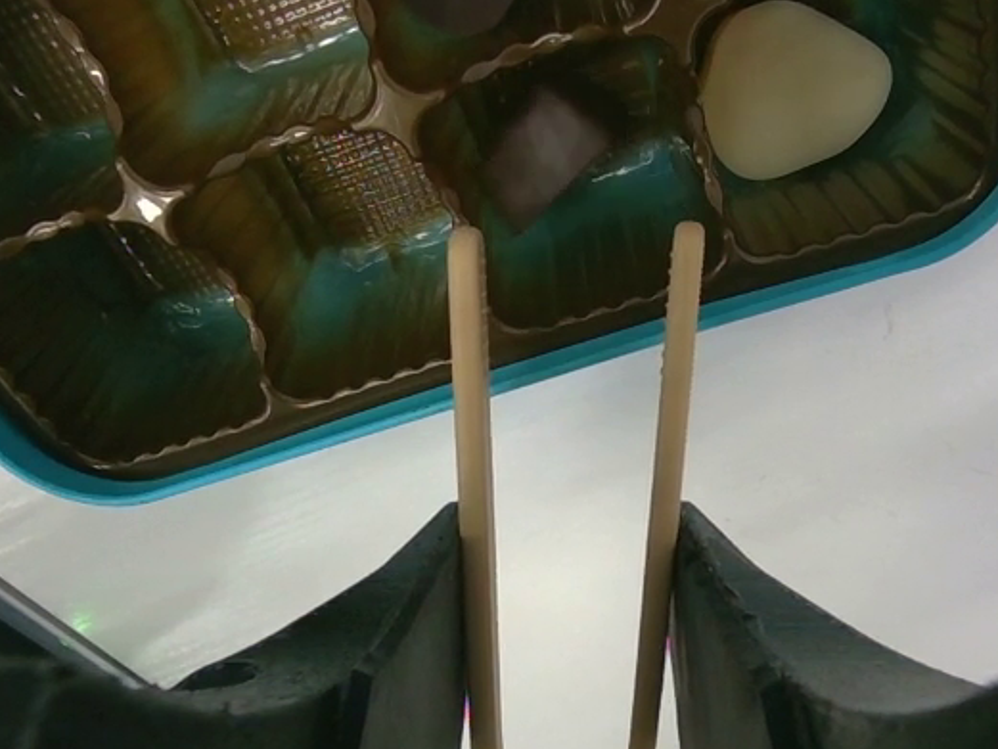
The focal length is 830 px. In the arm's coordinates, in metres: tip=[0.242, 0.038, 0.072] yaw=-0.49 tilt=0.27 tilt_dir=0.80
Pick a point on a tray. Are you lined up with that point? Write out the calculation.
Tray: pixel (127, 186)
Going straight down, the gripper lands at: (551, 330)
Offset right in the image ≈ -0.065 m
Offset up in the image ≈ 0.057 m
Image right, in the arm's axes = (cos(yaw), sin(yaw)) = (cos(-0.49), sin(-0.49)) = (0.882, -0.471)
Image up, in the arm's axes = (-sin(yaw), cos(yaw)) = (0.471, 0.882)
Move = offset right * image right + offset up * image up = -0.065 * (0.882, -0.471) + 0.057 * (0.471, 0.882) = (-0.030, 0.081) m
Goal = tip + move = (0.242, 0.038) + (-0.030, 0.081) = (0.212, 0.119) m
Distance to move = sqrt((-0.030)^2 + 0.081^2) = 0.086 m
Lined up (within 0.02 m)? 0.086 >= 0.02, so no
